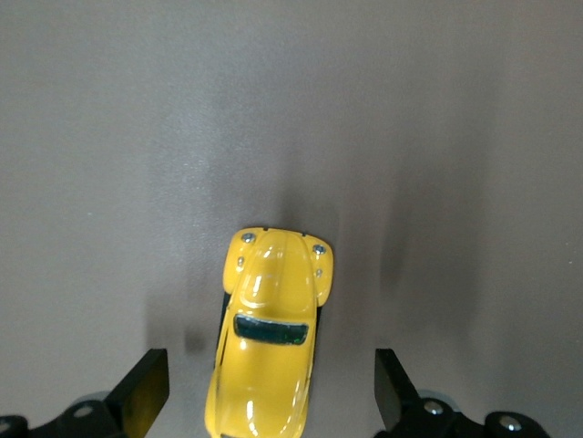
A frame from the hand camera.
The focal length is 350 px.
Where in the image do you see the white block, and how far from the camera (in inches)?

White block not found

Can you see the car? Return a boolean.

True

